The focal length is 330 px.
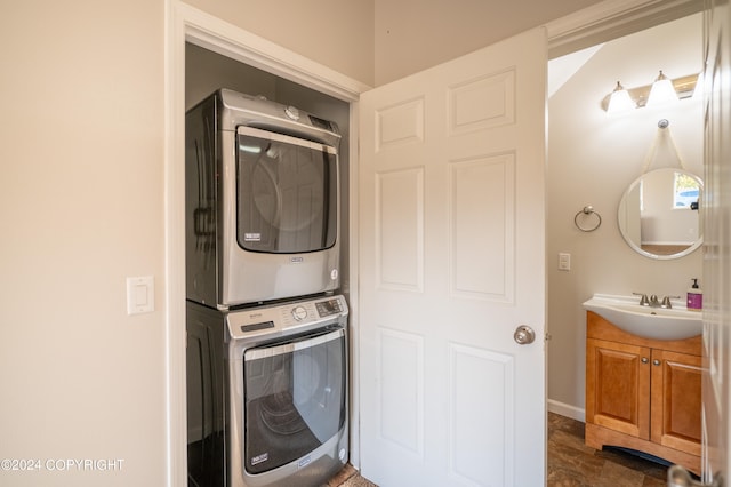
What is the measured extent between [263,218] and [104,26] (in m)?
0.79

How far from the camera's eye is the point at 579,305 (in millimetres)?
2406

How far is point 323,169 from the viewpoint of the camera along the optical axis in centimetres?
171

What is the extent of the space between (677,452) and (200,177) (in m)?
2.88

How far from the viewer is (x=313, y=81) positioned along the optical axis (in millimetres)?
1590

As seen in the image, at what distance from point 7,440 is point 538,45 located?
6.56 feet

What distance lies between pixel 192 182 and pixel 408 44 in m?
1.31

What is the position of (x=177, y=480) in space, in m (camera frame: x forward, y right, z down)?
(1.14, -0.65, 0.81)

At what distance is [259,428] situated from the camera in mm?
1437

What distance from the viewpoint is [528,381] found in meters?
1.21

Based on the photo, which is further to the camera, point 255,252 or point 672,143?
point 672,143

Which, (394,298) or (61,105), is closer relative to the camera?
(61,105)

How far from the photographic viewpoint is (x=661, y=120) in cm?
212

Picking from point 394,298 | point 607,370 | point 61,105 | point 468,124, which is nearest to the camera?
point 61,105

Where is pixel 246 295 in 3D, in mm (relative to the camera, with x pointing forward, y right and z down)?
(1401, -504, 219)

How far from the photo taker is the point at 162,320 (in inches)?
44.1

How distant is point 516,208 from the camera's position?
1.24m

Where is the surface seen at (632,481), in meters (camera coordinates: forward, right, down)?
(1.84, 1.47, 1.32)

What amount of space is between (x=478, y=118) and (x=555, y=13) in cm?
47

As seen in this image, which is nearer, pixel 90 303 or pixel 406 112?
pixel 90 303

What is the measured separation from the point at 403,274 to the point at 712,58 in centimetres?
118

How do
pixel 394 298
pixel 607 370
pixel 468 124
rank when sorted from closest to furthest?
pixel 468 124
pixel 394 298
pixel 607 370

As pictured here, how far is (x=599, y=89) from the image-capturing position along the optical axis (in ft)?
7.61
